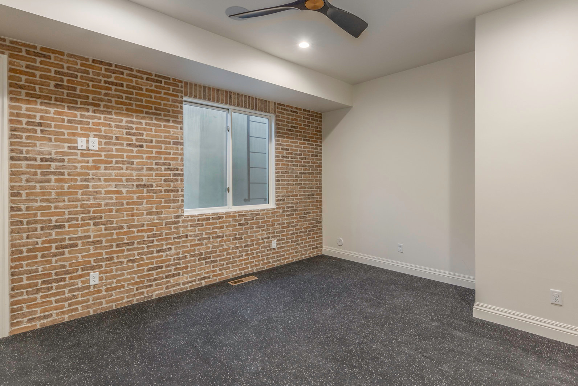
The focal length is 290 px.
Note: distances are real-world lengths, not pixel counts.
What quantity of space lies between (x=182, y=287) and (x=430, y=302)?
2810 mm

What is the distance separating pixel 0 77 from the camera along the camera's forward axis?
2455 millimetres

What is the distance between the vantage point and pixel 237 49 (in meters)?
3.29

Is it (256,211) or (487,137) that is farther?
(256,211)

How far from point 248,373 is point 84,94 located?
2.85 metres

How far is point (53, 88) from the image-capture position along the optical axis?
2683mm

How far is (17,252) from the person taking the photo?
2.52 metres

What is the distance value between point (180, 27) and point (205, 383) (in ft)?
9.90

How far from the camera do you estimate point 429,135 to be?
12.6 ft

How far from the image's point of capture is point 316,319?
2751mm

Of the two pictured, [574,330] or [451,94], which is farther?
[451,94]

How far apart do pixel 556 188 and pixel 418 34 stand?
1.97 m

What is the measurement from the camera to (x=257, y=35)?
3132 mm

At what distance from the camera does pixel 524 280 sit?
2.51m

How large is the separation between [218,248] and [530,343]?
3.27m

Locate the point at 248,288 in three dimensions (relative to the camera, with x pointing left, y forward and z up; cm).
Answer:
(49, 359, -117)

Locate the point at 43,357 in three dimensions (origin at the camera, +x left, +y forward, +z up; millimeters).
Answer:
(1782, 2181, -1198)

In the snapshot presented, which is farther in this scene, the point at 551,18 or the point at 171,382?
the point at 551,18

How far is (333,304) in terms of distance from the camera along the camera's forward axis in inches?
121

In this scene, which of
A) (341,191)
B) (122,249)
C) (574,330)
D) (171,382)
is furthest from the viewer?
(341,191)

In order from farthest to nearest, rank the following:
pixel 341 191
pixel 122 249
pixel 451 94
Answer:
pixel 341 191
pixel 451 94
pixel 122 249

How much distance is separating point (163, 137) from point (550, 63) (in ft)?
12.3

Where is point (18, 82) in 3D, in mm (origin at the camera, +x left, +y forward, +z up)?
(2277, 2533, 932)
